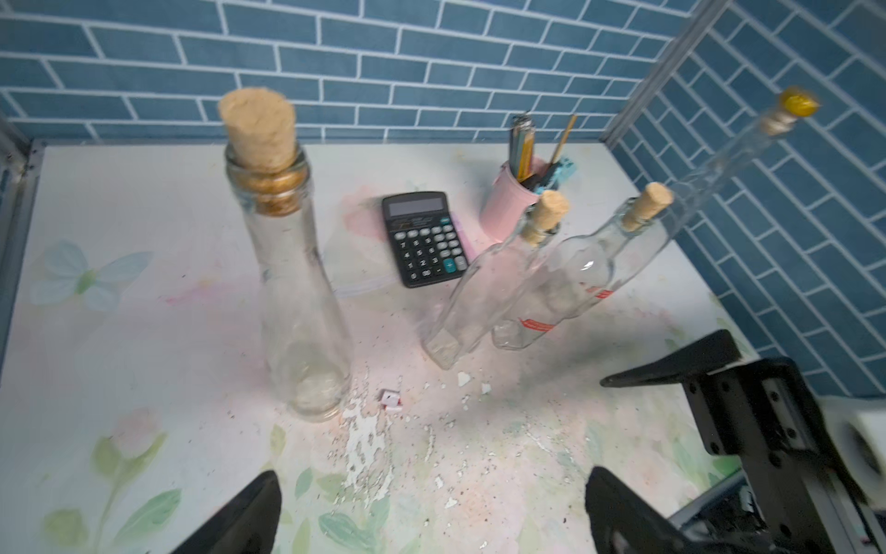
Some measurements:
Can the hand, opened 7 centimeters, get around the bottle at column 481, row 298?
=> yes
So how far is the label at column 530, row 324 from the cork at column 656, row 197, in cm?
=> I'd say 18.8 centimeters.
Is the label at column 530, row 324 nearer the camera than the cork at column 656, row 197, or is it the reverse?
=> The cork is nearer.
